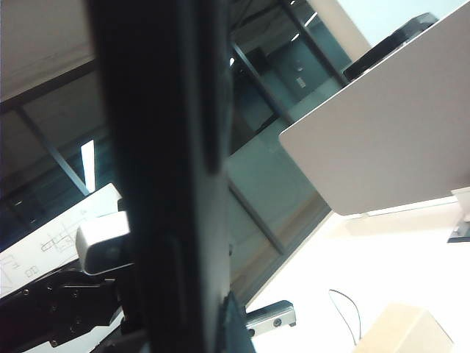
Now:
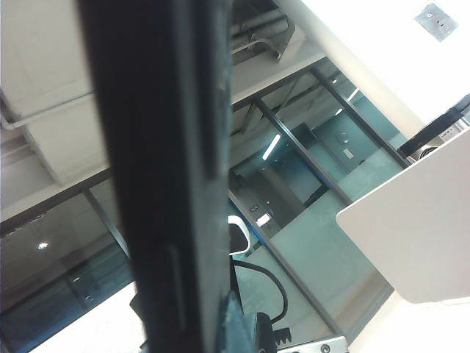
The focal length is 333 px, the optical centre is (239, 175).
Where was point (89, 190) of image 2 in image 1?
[23, 108]
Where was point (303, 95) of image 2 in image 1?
[260, 15]
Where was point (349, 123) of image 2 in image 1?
[304, 50]
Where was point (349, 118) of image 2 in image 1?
[304, 44]
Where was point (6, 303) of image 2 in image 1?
out of view
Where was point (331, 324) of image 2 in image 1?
[273, 240]
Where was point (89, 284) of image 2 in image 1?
[33, 208]
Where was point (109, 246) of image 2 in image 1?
[51, 170]
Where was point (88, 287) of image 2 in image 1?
[33, 211]
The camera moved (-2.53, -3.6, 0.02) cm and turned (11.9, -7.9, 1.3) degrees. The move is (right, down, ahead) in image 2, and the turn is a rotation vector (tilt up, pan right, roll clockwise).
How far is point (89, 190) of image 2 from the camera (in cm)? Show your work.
Same point in image 1: (23, 108)
Lens distortion: small
With the camera's turn undone = (23, 108) rotated by (-11.9, 7.9, -1.3) degrees = (86, 184)
Parallax in y = 184 - 190 = -6 px, too small to triangulate
Depth ~ 304.9 cm
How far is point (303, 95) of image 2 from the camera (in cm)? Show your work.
Same point in image 1: (260, 15)
Lens distortion: small
With the camera's turn undone = (260, 15) rotated by (-11.9, 7.9, -1.3) degrees = (301, 91)
Parallax in y = 91 - 95 = -4 px, too small to triangulate
Depth ~ 409.9 cm
